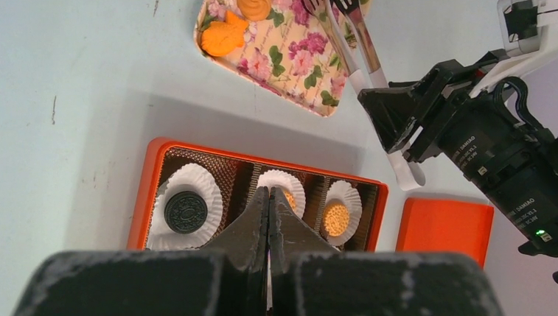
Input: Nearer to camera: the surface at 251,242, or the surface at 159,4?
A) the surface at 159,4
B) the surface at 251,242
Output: B)
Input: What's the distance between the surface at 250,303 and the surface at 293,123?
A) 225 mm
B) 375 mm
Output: B)
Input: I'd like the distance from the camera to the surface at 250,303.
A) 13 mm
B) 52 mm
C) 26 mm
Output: B)
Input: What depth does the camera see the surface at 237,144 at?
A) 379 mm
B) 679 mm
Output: A)
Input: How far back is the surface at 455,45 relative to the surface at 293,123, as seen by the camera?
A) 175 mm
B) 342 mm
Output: A)
